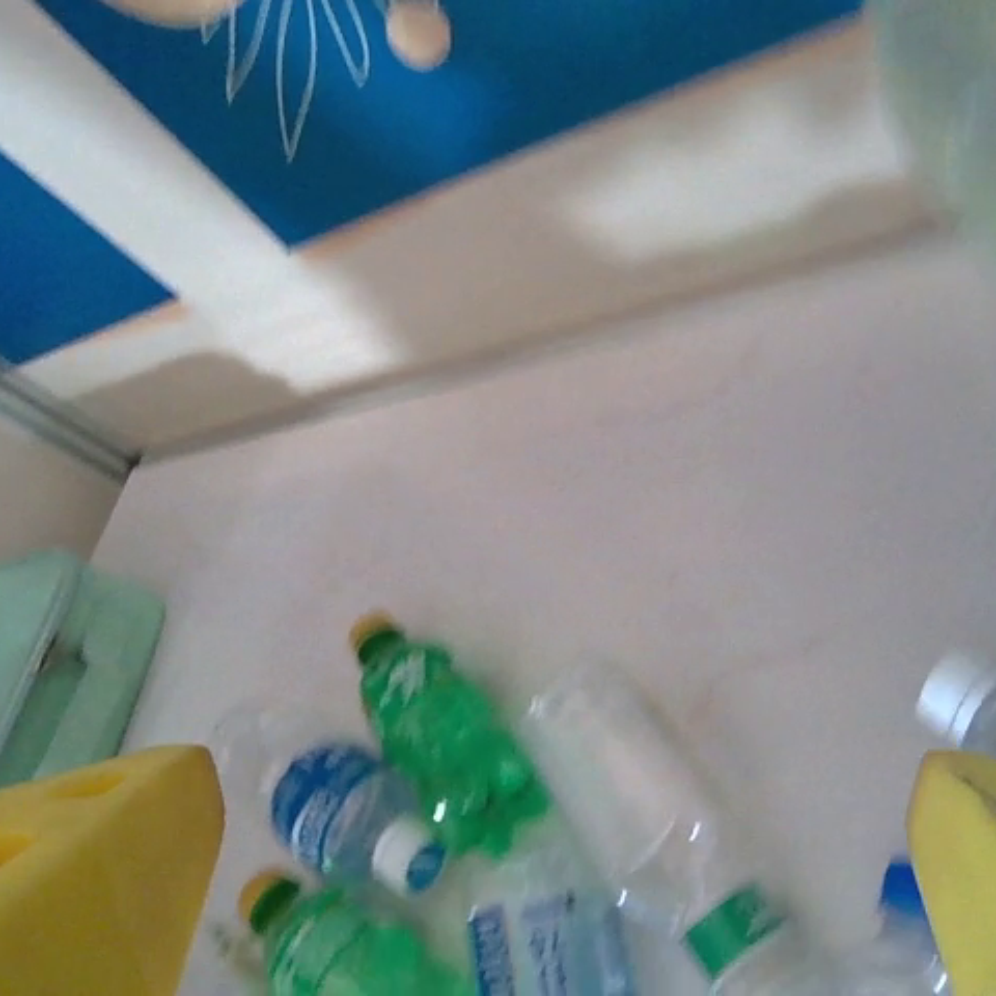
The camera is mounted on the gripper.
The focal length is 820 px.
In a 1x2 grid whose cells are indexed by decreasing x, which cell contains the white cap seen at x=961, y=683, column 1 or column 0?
column 0
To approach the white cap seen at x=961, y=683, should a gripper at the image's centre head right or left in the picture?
right
